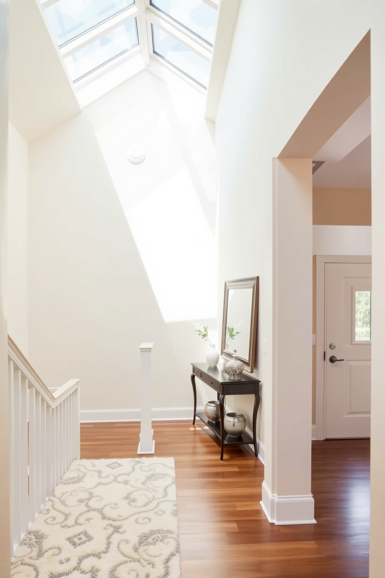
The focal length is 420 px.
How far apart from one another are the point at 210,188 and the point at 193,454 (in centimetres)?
342

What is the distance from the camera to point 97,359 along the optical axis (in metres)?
5.45

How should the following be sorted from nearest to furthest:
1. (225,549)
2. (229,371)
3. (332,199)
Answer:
(225,549) < (229,371) < (332,199)

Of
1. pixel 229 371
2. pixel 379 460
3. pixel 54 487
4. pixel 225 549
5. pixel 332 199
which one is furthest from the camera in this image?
pixel 332 199

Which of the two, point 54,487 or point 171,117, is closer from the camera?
point 54,487

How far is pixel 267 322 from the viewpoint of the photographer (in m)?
2.91

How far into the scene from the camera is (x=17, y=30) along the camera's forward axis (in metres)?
3.88

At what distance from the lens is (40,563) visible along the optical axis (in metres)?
2.24

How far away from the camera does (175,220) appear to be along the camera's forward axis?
5613mm

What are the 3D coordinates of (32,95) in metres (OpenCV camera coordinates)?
(-1.82, -2.20, 4.74)

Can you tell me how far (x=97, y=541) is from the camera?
8.03 ft

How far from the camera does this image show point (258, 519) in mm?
2750

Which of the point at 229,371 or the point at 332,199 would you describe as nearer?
the point at 229,371

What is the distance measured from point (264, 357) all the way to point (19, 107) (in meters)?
3.91

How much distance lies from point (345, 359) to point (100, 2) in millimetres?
4555

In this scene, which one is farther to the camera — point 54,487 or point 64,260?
point 64,260

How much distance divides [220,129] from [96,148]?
1669 millimetres

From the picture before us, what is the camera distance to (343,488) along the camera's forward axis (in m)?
3.23

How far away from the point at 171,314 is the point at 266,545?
3.40 m

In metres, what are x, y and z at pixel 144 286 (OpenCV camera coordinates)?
(-0.63, -0.04, 5.54)

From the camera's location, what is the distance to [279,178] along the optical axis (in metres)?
2.76

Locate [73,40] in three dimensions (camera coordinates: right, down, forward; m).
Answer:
(-1.32, -2.74, 4.61)

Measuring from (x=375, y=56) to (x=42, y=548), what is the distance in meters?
2.86
